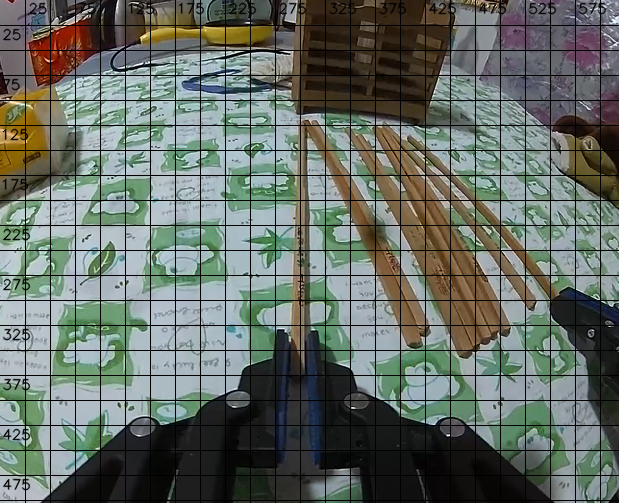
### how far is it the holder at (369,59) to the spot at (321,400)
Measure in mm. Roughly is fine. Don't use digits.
two hundred eighty-three millimetres

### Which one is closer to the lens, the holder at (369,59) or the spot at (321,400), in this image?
the spot at (321,400)

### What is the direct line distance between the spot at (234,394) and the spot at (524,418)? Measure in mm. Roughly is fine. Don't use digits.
one hundred thirty-five millimetres

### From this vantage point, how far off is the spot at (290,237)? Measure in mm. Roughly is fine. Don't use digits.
one hundred sixty-four millimetres

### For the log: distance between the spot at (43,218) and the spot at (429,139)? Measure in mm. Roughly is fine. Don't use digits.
three hundred thirty-four millimetres

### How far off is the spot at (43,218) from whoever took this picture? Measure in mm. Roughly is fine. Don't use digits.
one hundred fifty millimetres

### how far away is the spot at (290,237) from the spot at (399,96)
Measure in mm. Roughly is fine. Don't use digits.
two hundred fifteen millimetres

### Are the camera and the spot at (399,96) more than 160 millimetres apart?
yes

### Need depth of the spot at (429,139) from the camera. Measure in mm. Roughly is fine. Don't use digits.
two hundred seventy-five millimetres

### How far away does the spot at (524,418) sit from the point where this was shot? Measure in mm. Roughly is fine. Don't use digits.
one hundred five millimetres

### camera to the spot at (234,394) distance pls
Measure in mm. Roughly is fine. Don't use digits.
seventy-four millimetres

